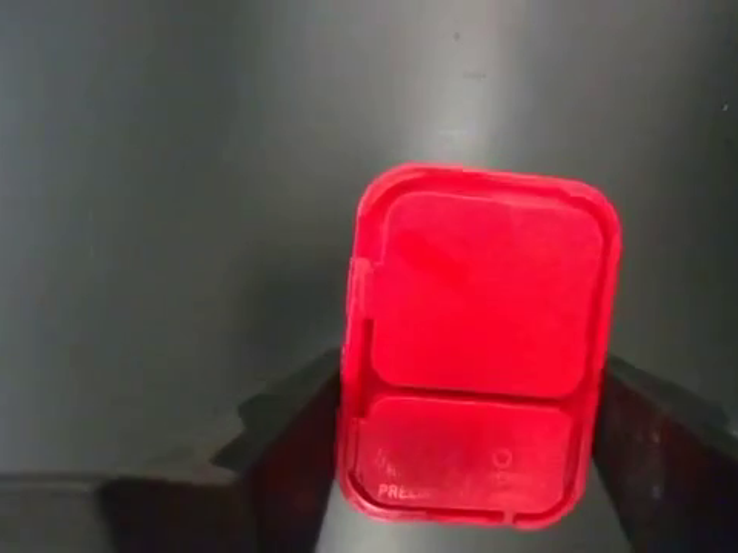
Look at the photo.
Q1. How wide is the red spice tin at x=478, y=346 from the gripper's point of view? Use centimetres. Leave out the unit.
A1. 4.7

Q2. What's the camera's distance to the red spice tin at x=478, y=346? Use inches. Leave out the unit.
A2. 3.5

